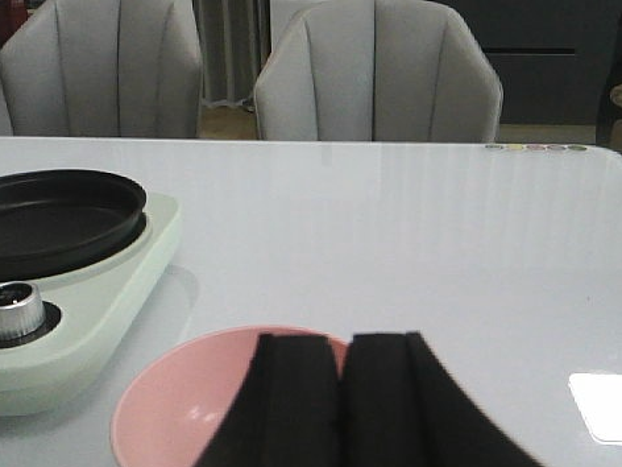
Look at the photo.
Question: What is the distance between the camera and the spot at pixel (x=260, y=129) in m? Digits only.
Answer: 1.27

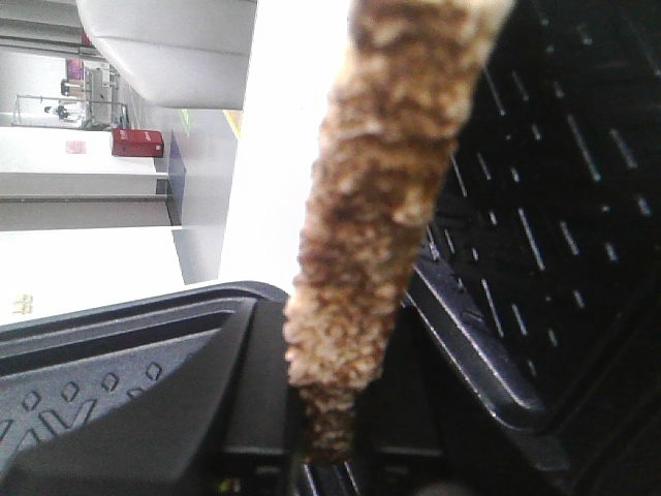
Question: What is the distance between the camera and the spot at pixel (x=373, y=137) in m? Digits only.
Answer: 0.06

